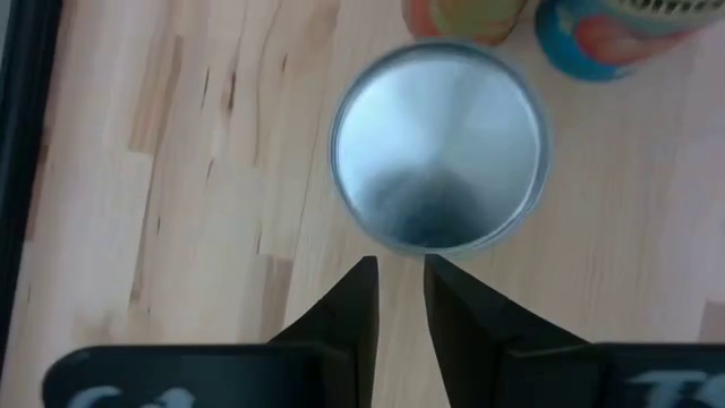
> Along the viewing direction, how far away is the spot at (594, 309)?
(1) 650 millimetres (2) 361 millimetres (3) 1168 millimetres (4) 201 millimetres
(4)
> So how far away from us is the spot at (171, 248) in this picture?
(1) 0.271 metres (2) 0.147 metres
(1)
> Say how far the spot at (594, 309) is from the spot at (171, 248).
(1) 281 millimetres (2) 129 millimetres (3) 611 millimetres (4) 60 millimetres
(1)
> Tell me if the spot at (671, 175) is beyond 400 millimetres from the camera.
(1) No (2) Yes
(1)
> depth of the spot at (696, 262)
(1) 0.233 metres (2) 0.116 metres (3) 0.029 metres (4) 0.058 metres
(1)
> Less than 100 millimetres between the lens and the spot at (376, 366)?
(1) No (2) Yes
(1)
